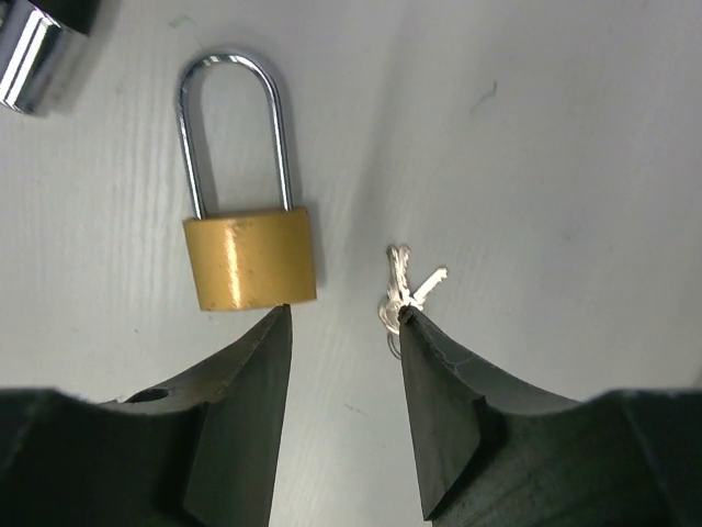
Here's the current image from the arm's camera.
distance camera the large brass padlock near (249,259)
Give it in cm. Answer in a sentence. The large brass padlock near (249,259) sits about 19.6 cm away.
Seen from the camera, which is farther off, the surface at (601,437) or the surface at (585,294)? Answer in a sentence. The surface at (585,294) is deeper.
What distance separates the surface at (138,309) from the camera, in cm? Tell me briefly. About 21.8 cm from the camera.
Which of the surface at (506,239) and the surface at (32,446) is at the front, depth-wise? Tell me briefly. The surface at (32,446).
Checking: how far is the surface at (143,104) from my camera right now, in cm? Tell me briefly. 18.6 cm or so.
